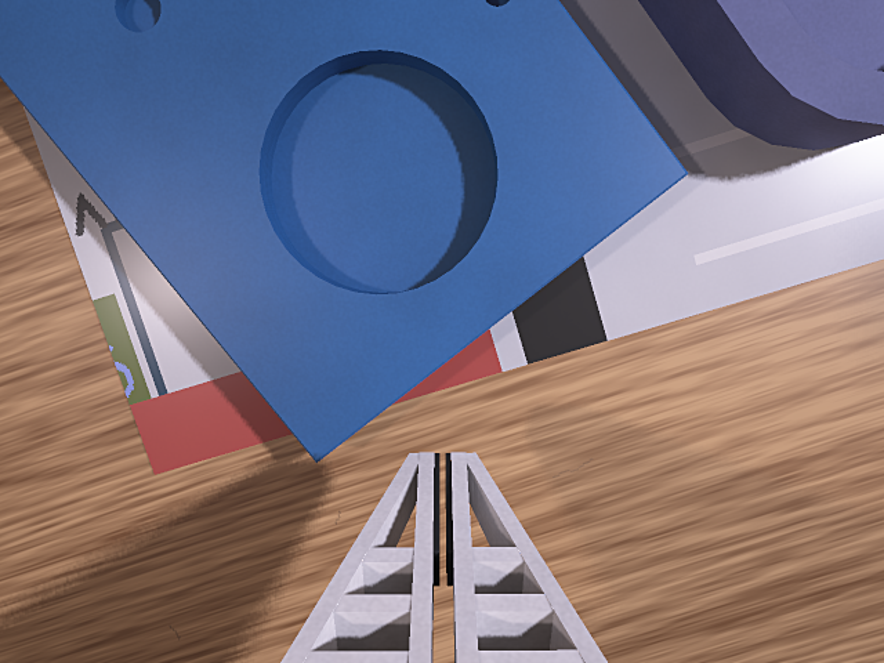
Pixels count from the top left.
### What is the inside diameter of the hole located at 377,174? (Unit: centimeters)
5

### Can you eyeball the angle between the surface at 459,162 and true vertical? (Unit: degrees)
90

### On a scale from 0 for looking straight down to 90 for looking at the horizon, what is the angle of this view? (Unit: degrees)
6

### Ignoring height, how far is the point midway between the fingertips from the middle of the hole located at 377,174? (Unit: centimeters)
5

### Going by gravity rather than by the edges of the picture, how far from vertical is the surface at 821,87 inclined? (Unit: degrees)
90

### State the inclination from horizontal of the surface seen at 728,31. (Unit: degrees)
89

